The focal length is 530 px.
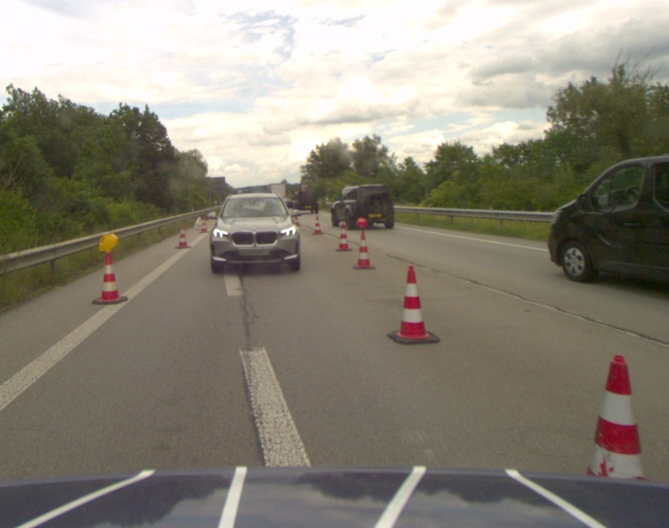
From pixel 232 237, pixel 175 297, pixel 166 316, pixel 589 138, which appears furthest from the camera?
pixel 589 138

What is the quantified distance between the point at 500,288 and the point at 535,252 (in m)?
5.48

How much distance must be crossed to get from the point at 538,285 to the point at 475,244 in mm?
7005

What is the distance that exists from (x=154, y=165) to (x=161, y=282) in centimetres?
3063

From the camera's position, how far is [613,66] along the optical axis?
133ft

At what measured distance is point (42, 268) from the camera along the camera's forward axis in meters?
8.93

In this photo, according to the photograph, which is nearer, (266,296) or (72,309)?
(72,309)

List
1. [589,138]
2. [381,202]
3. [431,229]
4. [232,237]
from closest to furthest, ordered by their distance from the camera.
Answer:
[232,237] < [381,202] < [431,229] < [589,138]

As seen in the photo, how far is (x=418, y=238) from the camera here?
19.2m

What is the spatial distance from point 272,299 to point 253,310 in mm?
795

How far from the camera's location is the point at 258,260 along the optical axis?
10078 millimetres

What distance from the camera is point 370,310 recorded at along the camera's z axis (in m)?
7.82

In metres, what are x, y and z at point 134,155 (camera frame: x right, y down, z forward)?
(-15.34, -8.18, 37.47)

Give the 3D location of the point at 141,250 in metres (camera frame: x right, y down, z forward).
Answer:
(-6.28, -0.41, 16.16)

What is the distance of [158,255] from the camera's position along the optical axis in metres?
15.2

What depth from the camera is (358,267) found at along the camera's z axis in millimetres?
10943

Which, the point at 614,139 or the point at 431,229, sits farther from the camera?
the point at 614,139

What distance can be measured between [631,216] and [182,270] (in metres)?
8.51

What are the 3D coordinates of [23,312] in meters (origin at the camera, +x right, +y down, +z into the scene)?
(-4.82, 0.77, 7.55)

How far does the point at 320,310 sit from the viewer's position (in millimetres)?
7768

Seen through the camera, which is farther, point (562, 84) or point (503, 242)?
point (562, 84)

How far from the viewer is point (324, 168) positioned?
79749mm

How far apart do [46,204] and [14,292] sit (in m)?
9.78
